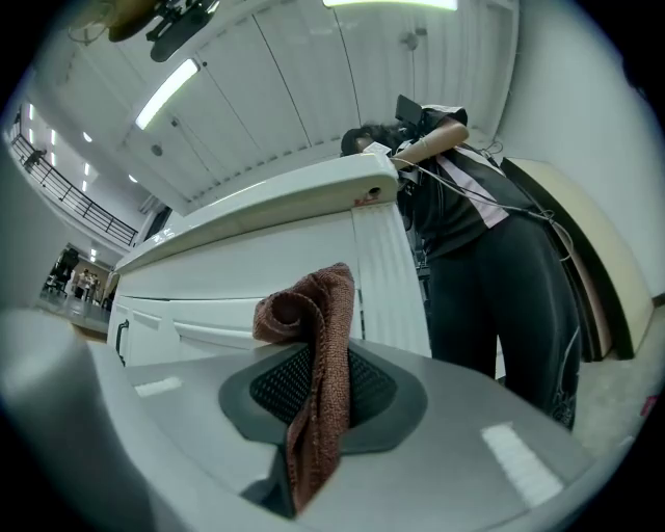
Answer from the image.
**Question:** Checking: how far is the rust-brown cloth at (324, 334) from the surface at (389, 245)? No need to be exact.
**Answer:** 10 centimetres

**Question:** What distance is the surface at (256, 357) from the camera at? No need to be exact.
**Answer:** 7 centimetres

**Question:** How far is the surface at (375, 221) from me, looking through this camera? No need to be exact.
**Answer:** 16 centimetres

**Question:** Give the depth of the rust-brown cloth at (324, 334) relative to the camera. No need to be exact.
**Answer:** 9 centimetres

